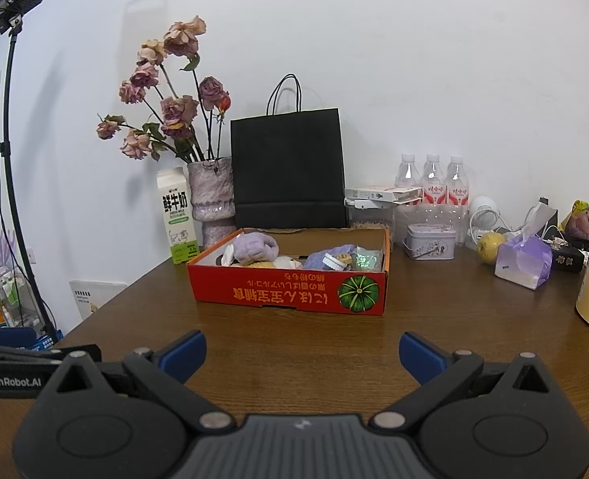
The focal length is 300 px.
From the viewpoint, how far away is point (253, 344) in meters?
0.370

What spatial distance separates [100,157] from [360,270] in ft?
3.116

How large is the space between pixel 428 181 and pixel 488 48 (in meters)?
0.426

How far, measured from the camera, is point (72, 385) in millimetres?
59

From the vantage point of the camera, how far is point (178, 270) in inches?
25.82

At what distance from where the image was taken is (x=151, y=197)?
86.2cm

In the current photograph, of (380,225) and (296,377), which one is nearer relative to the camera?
(296,377)

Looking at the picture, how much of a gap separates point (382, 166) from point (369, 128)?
0.099 meters

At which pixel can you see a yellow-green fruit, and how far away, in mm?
(489, 247), 518 mm

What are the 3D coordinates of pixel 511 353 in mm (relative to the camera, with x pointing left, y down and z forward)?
(-274, 138, 279)

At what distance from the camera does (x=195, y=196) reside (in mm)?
686

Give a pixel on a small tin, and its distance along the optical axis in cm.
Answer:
(430, 242), 58.6 cm

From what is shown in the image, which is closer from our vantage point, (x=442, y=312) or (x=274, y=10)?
(x=442, y=312)

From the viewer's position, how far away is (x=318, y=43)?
24.94 inches

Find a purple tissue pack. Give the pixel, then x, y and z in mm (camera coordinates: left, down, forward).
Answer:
[524, 263], at (-425, 34, 427)

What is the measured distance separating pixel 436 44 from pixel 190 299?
813 millimetres

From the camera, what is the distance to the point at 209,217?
690 millimetres

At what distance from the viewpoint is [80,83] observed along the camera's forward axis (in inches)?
31.25

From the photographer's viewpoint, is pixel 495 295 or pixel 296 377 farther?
pixel 495 295

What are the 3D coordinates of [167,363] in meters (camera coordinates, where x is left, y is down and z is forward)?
(0.044, 0.042, 0.089)
